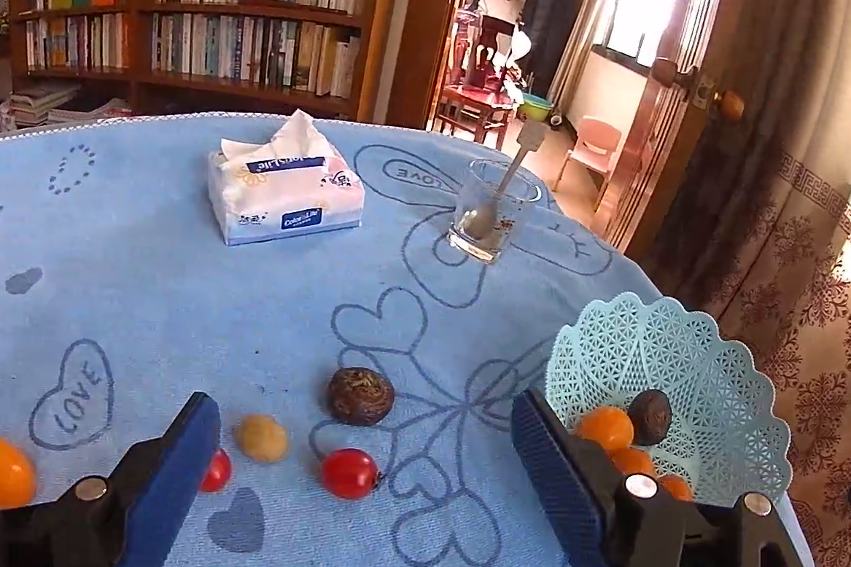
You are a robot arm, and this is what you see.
Input: Compared to the small brown-yellow fruit seen at (262, 438), does the orange seen at (607, 425) lie to the left or the right in this wrist-camera image?
Output: Right.
Input: The mint lattice basket seen at (626, 346) doesn't move. Which direction in the frame, up or down, does the small brown-yellow fruit seen at (262, 438) have to travel to reach it?
Output: Up.
Input: Is the dark brown round fruit seen at (359, 395) more than 80 millimeters wide? (Y/N)
Output: N.
Input: In image coordinates, is the orange seen at (607, 425) located right or left of the dark brown round fruit seen at (359, 395)?
Output: Right.
Input: The dark brown round fruit seen at (359, 395) stays where it is. Does the mint lattice basket seen at (626, 346) need to be moved left or right to reach it?
Output: Left.
